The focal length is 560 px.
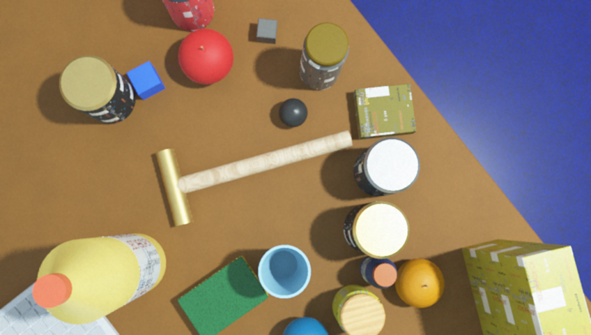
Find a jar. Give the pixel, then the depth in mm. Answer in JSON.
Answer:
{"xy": [358, 310], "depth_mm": 729}

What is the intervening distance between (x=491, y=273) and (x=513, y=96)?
3.006ft

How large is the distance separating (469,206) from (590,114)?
89.3 centimetres

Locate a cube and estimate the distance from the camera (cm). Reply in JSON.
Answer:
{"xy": [267, 31], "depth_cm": 82.7}

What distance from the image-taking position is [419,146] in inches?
33.35

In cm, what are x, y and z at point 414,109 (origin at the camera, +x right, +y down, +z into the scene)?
(18.0, -8.8, 85.2)

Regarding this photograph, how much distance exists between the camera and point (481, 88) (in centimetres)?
152.0

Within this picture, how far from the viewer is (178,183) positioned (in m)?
0.81

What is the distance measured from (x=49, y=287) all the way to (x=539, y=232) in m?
1.31

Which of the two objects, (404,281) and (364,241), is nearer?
(364,241)

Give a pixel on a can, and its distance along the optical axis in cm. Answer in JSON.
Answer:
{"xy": [377, 229], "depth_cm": 72.4}

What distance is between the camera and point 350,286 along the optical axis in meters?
0.80

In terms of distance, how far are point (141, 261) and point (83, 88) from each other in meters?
0.24

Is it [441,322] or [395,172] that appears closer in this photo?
[395,172]

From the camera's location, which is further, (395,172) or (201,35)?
(201,35)

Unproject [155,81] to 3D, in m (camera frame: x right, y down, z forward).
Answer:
(-0.201, -0.124, 0.806)

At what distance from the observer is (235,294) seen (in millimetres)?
792

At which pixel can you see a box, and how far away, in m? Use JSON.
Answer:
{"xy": [384, 111], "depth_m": 0.824}

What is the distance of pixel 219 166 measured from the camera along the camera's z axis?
32.22 inches

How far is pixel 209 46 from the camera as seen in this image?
77.7 centimetres

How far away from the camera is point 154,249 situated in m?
0.77
